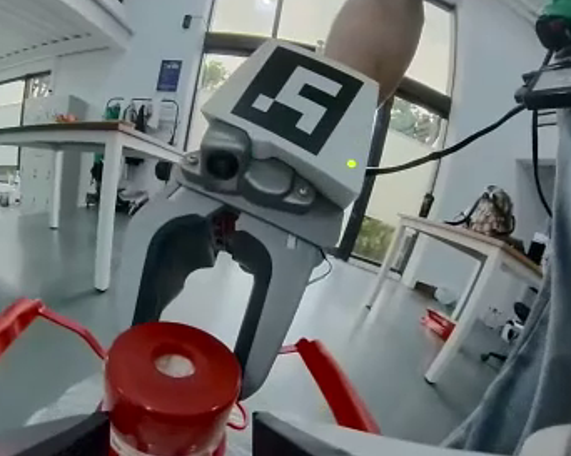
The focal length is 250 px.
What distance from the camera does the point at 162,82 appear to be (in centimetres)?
301.7

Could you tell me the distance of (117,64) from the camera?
2.931 m

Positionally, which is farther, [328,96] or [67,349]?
[67,349]

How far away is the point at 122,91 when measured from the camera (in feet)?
9.663

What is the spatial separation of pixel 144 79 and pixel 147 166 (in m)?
1.237

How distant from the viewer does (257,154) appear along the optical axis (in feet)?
0.483

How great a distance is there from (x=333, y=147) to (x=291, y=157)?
22 mm

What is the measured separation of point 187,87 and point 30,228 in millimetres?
2562

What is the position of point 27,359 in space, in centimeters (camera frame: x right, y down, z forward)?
(-74.4, 36.5, 41.3)

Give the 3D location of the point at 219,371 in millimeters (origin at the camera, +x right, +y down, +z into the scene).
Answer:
(-27, 64, 99)

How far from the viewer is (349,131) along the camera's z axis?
0.141 metres

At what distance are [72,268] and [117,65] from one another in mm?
3355

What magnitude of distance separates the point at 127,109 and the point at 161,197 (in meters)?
3.613

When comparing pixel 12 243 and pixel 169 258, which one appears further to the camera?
pixel 12 243

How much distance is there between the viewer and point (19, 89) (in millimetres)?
2821

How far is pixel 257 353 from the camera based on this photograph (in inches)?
4.74

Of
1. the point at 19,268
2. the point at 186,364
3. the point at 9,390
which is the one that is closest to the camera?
the point at 186,364

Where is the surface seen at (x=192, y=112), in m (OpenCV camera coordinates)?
(-1.114, -1.581, 3.211)

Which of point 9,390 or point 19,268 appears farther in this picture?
point 19,268

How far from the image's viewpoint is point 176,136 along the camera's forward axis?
10.064 ft

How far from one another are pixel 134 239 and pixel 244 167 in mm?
80

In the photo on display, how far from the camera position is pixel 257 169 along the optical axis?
148 millimetres

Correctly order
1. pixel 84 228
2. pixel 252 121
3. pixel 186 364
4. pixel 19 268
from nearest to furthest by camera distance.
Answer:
pixel 186 364
pixel 252 121
pixel 19 268
pixel 84 228
